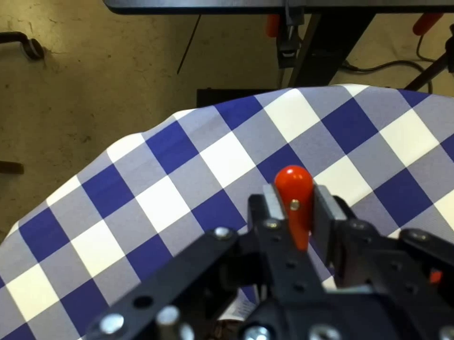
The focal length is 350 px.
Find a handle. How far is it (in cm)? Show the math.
Position in the image: (295, 189)
Endpoints: (288, 165), (310, 230)
Span in pixels = sqrt((310 - 288)^2 + (230 - 165)^2) = 69 px
Physical span ≈ 3.3 cm
Distance = focal length * physical span / span in pixels = 350 * 3.3 / 69 = 16.7 cm
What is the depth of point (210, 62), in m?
1.16
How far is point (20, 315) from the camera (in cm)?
36.3
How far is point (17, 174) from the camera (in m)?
1.19
